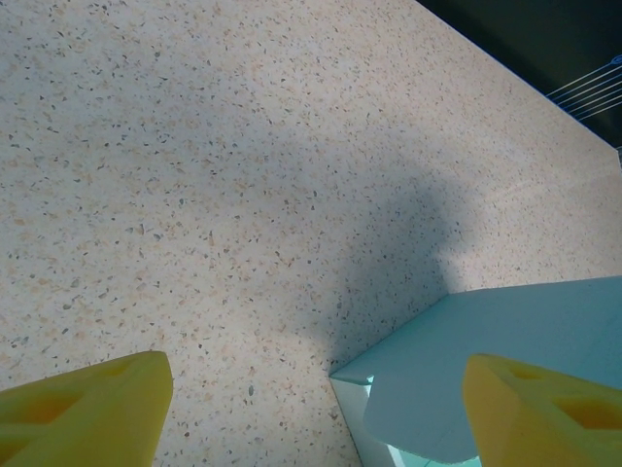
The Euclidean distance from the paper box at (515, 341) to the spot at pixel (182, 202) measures 20.7 centimetres.
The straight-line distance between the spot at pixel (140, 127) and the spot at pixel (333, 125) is 15.0 centimetres.
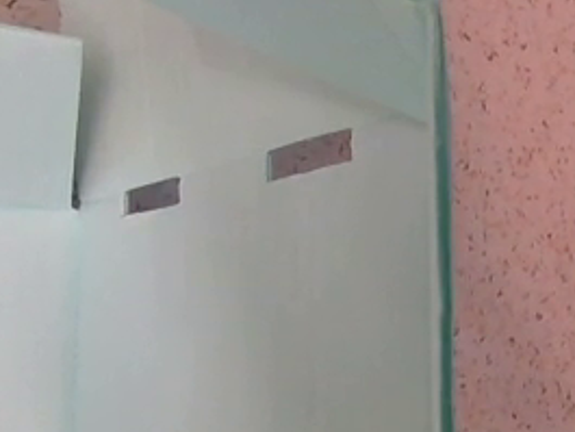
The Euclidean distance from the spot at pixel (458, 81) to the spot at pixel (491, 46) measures 2.3 centimetres.
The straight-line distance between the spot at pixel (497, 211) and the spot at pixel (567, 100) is 6.4 centimetres.
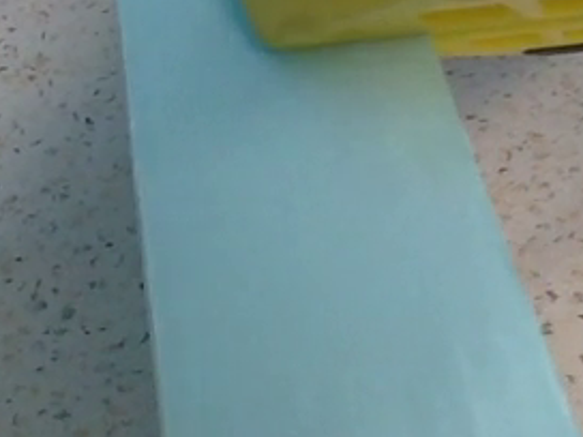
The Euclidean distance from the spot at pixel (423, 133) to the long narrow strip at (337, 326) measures 2.3 centimetres.
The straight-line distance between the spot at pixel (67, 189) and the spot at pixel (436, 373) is 17.3 centimetres.
